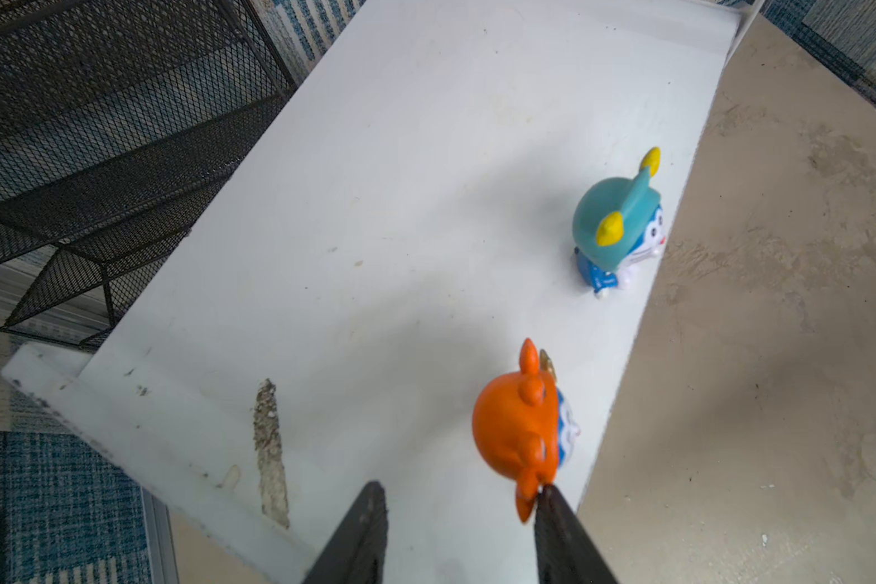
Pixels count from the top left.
> The teal-hooded figurine seen at (x=619, y=231) would end up on which side, left or right, if the picture were turned through 180°?
(1) left
(2) right
(1) left
> Moving your eyes upward from the bottom of the picture, which do you hit first: the orange-hooded figurine seen at (x=526, y=431) or the teal-hooded figurine seen at (x=619, y=231)?
(1) the teal-hooded figurine
(2) the orange-hooded figurine
(2) the orange-hooded figurine
> In pixel coordinates where y counts downward from the top row, which of the orange-hooded figurine seen at (x=526, y=431) or the teal-hooded figurine seen at (x=619, y=231) has the larger y value?
(1) the teal-hooded figurine
(2) the orange-hooded figurine
(2) the orange-hooded figurine
